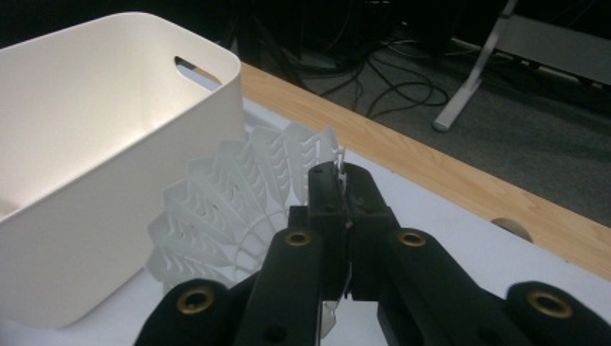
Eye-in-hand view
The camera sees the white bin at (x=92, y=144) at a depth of 373 mm.
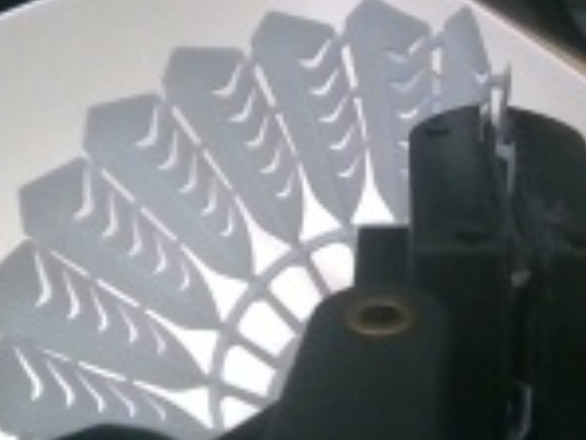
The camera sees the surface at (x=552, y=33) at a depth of 1445 mm.
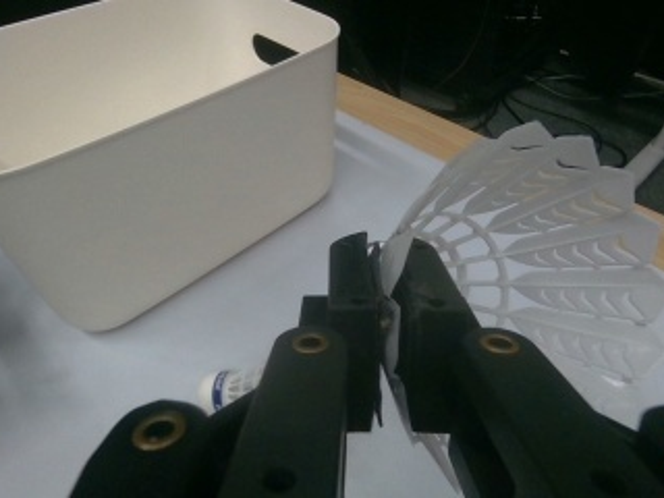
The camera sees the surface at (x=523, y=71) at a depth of 1791 mm.
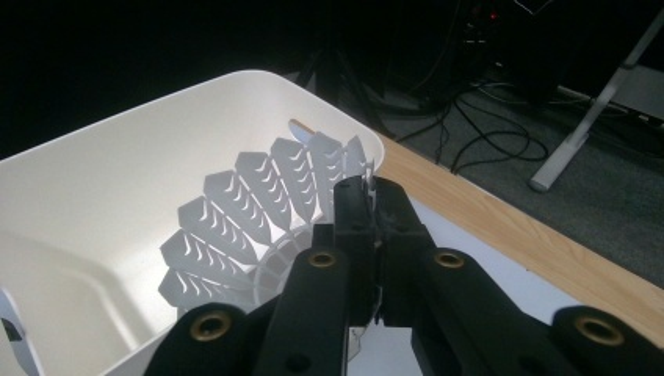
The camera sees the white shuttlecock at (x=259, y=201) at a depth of 169 mm.
